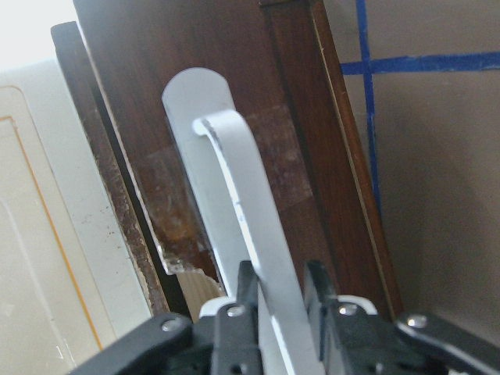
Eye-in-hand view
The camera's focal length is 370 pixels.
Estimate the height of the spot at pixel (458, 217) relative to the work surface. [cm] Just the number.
0.0
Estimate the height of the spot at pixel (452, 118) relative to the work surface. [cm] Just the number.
0.0
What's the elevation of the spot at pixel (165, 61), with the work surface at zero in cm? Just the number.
16.0
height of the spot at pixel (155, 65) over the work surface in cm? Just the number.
16.4
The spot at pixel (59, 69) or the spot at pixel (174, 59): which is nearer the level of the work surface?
spot at pixel (174, 59)
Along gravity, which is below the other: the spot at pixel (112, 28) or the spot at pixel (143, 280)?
spot at pixel (112, 28)
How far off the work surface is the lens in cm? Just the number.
19.2
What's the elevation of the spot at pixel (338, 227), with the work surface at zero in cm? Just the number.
4.3
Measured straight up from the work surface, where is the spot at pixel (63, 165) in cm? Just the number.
22.3
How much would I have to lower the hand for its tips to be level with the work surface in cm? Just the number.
14.3
